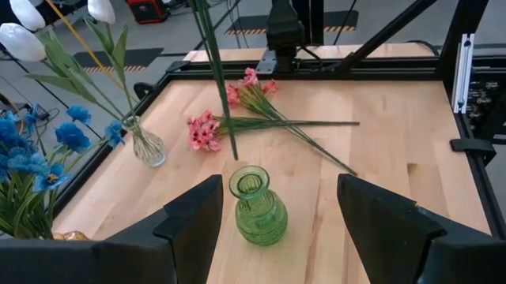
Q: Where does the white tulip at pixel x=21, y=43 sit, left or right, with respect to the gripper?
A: Left, as far as I can tell.
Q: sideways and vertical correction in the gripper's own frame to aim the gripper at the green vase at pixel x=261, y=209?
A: Move the gripper 0.003 metres left and 0.138 metres down.
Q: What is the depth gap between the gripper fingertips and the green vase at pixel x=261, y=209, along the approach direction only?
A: 0.188 metres in the pointing direction.
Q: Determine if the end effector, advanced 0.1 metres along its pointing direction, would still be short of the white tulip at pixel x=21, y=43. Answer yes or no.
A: Yes.
